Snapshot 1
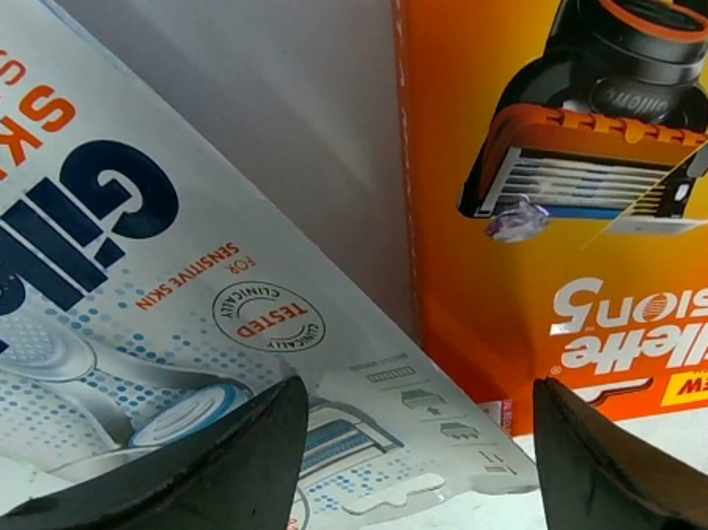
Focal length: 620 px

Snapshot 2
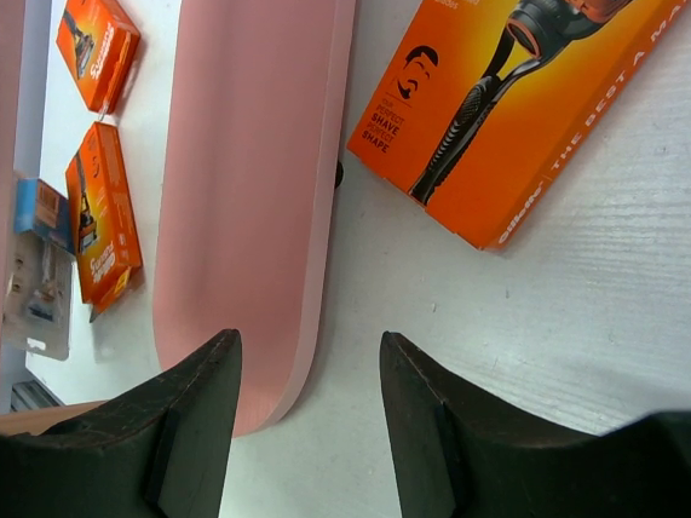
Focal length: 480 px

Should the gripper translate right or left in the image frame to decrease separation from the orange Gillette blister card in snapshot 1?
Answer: right
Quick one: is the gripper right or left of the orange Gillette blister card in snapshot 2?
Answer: right
